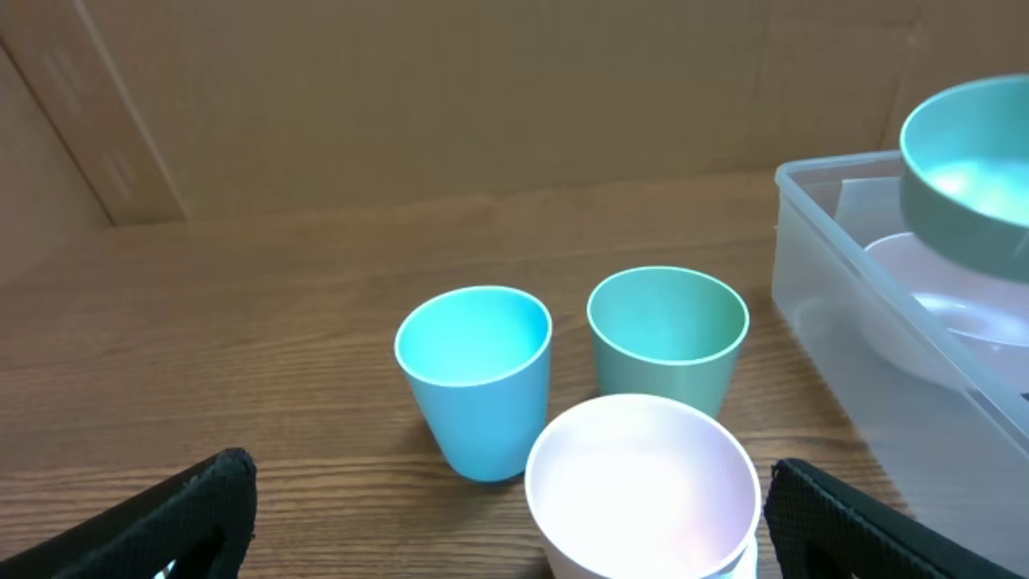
Camera distance of the blue cup at x=473, y=336? Answer in a sentence. From the viewpoint of this photo, the blue cup at x=473, y=336 is 0.290 m away.
Camera distance of the green bowl at x=967, y=127? Answer in a sentence. From the viewpoint of this photo, the green bowl at x=967, y=127 is 0.270 m away.
Camera distance of the green cup at x=669, y=319? Answer in a sentence. From the viewpoint of this photo, the green cup at x=669, y=319 is 0.294 m away.
How about the blue cup at x=473, y=336, does it exceed 0.1 m across? (yes/no) No.
longest dimension the blue cup at x=473, y=336
Answer in a sentence. In the real world, the longest dimension of the blue cup at x=473, y=336 is about 0.101 m.
Distance from the green bowl at x=967, y=127 to the blue cup at x=473, y=336? Answer in a sentence. A straight line from the blue cup at x=473, y=336 to the green bowl at x=967, y=127 would be 0.283 m long.
